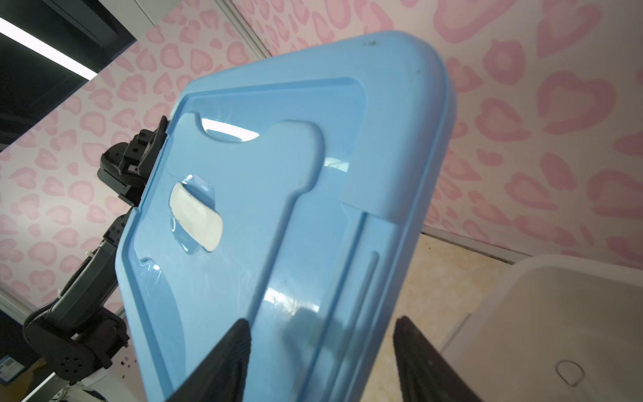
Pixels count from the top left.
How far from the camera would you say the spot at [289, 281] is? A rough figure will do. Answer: It's roughly 11 centimeters from the lens.
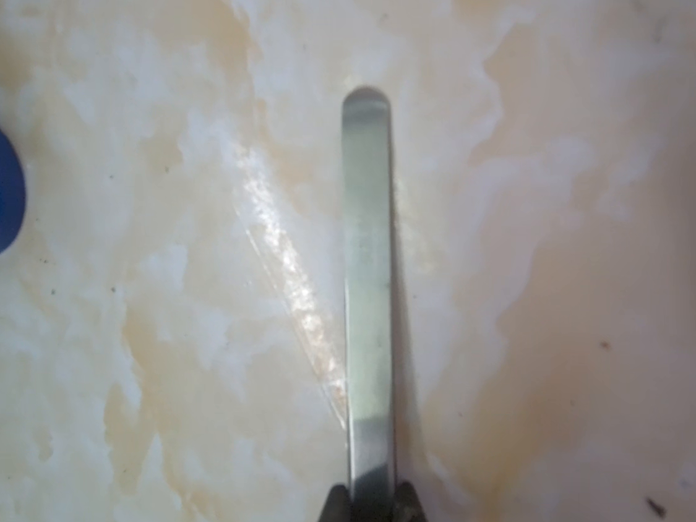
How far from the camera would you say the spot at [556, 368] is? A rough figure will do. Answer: It's roughly 8 centimeters from the lens.
